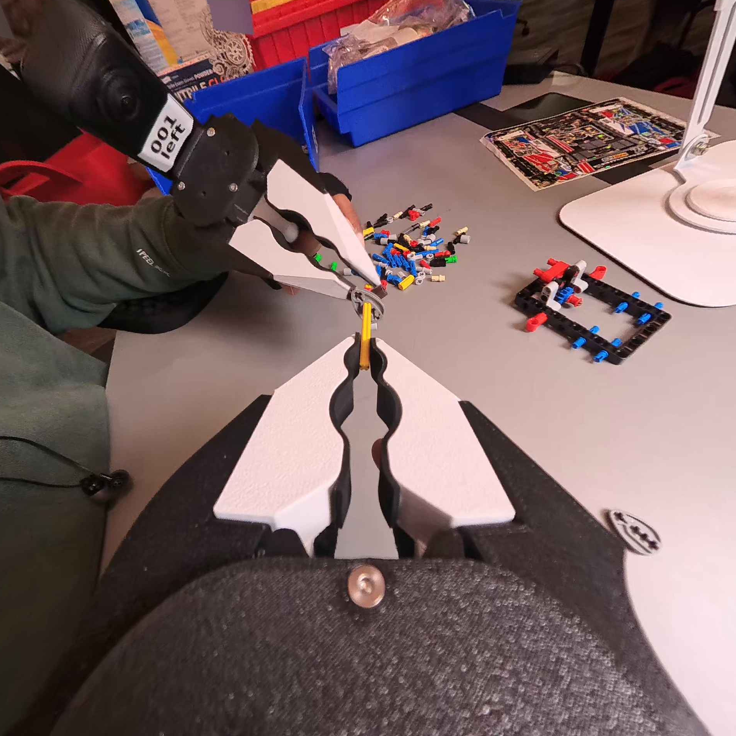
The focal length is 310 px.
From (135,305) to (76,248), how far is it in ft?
0.224

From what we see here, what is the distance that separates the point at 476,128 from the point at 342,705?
61.2cm

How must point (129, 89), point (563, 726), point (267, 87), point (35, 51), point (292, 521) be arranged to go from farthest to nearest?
point (267, 87)
point (129, 89)
point (35, 51)
point (292, 521)
point (563, 726)

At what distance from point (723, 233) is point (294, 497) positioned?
1.267 ft

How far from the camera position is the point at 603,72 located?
205.9 cm

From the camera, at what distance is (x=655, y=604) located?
5.72 inches

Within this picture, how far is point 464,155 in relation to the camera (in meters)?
0.427

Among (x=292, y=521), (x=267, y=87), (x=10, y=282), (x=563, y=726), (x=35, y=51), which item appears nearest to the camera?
(x=563, y=726)

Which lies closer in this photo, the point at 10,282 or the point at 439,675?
the point at 439,675

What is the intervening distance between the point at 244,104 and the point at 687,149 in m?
0.642

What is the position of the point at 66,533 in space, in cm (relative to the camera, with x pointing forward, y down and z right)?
(19.2, 10.2, -18.6)

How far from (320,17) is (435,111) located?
0.304 m

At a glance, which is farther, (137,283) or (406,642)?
(137,283)

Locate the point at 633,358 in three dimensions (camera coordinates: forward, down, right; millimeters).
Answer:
(215, -6, 183)

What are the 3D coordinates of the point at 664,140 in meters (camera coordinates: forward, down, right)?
(0.354, -0.259, 0.336)

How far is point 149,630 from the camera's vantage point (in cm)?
4.5

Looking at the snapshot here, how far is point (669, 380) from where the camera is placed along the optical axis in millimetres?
202

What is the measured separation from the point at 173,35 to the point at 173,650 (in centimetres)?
130.8

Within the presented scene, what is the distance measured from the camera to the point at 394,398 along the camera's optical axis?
0.098 meters

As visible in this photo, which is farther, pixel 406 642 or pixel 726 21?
pixel 726 21

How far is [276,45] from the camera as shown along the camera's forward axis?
580mm

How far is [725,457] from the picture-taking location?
17.2cm

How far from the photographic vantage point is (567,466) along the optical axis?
185 millimetres
